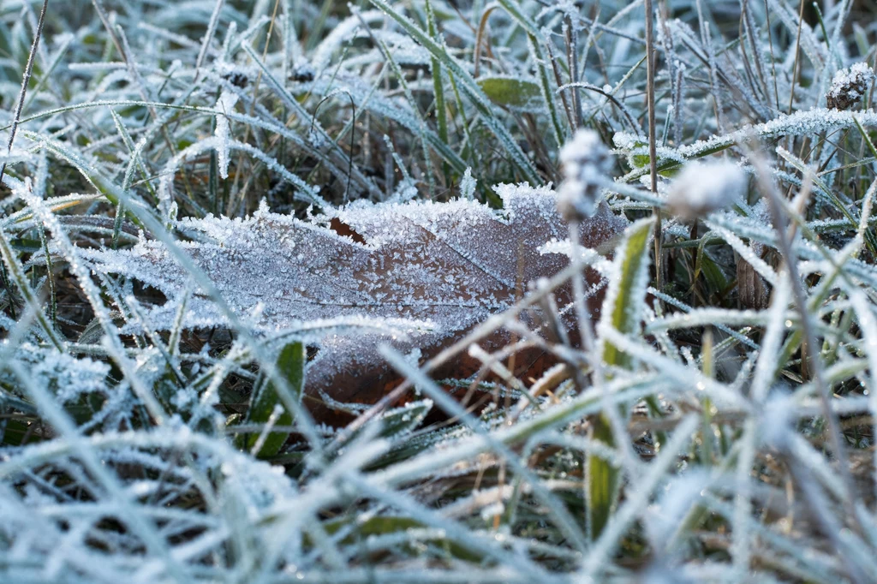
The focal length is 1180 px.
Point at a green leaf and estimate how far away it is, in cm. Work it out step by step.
Position in the image: (625, 323)
Edges: (593, 536), (635, 223)
Span in pixels = √((635 − 593)² + (536 − 223)²) = 316 px
Physical span ≈ 6.0 cm
Depth = focal length × physical span ÷ span in pixels = 1180 × 6.0 ÷ 316 = 22.4 cm
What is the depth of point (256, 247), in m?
0.280
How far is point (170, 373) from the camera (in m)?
0.249
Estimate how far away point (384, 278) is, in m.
0.281
